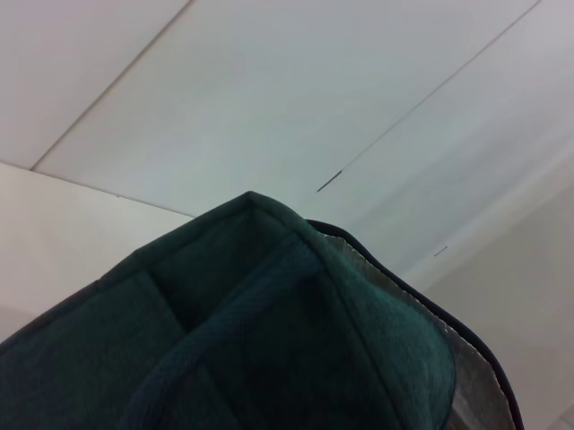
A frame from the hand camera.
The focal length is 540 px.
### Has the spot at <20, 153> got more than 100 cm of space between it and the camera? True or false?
false

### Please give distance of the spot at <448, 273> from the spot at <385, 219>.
approximately 75.4 cm

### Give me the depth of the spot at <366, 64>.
approximately 54.7 cm

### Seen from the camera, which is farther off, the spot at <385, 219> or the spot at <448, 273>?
the spot at <448, 273>

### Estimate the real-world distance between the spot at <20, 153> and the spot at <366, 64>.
approximately 32.7 cm

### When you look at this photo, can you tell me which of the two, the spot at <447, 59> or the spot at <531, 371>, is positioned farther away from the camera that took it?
the spot at <531, 371>

